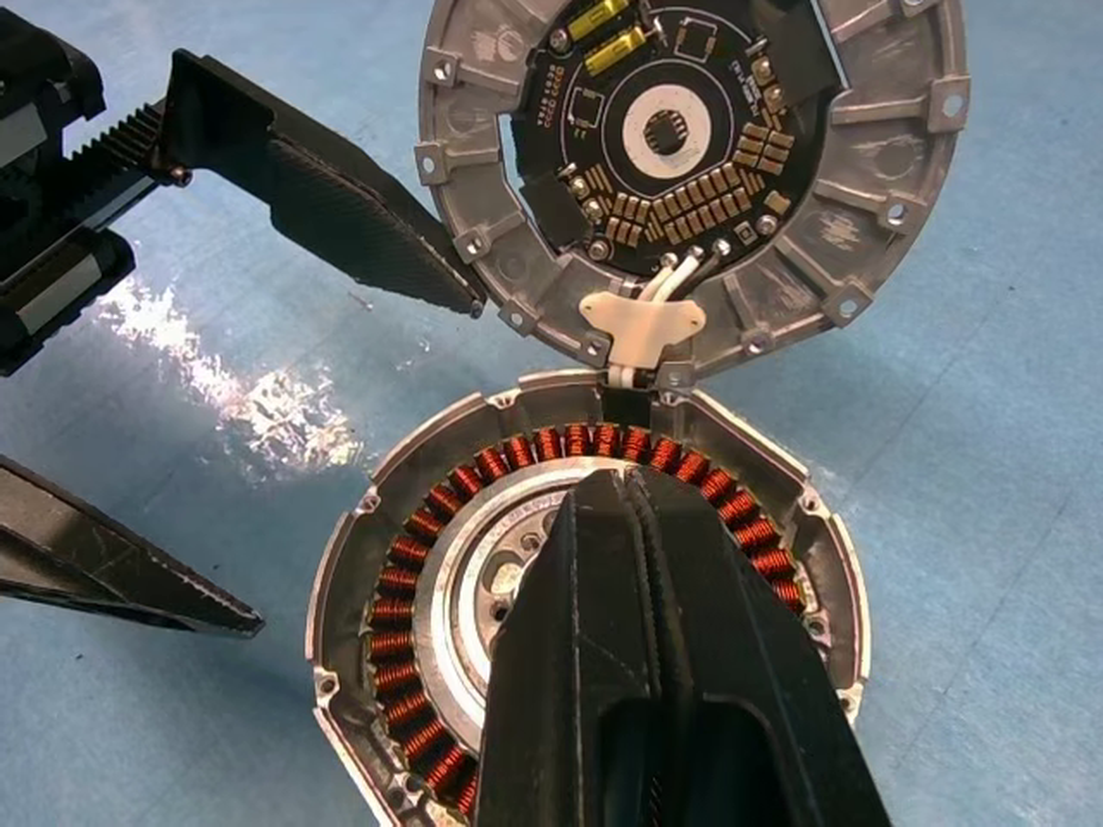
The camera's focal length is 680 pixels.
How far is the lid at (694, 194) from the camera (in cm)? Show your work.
True span ≈ 9.1 cm
Opposite edges: (433, 194), (936, 194)
Span in pixels = 936 − 433 = 503 px
Distance = focal length × true span / span in pixels = 680 × 9.1 / 503 = 12.3 cm
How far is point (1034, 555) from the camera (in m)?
0.142
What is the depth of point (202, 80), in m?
0.128
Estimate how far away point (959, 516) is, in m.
0.148
